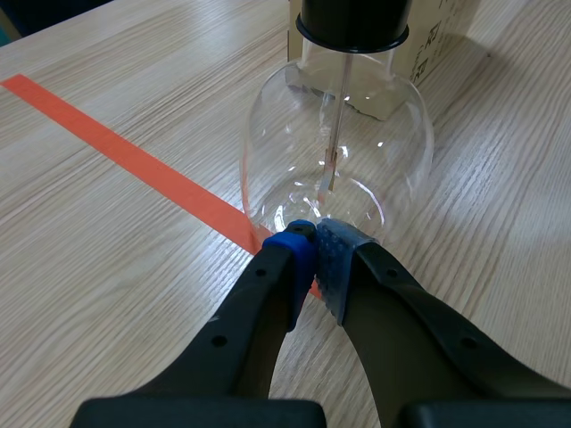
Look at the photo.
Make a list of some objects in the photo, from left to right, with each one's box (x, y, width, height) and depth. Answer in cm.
orange tape strip: [0, 75, 260, 179]; 21.8 cm
cardboard box: [288, 0, 191, 84]; 25.0 cm

